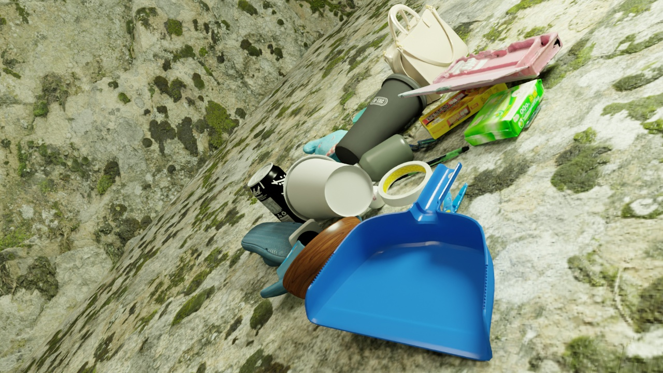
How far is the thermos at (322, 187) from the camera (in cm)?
84.8
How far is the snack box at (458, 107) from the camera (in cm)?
86.1
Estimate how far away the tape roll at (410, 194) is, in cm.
78.5
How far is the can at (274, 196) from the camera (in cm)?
100.6
